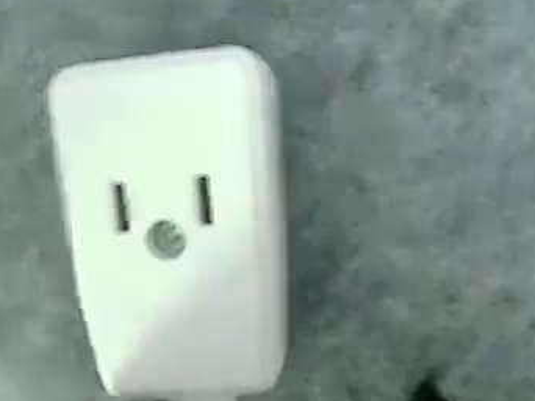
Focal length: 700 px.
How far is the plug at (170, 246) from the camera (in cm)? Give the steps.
True size ≈ 3.1 cm
Endpoints: (72, 258), (285, 233)
Size in pixels = sqrt((285 - 72)^2 + (258 - 233)^2) = 214 px
Depth = focal length * true size / size in pixels = 700 * 3.1 / 214 = 10.1 cm
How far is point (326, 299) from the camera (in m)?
0.111
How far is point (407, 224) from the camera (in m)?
0.106
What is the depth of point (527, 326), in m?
0.107
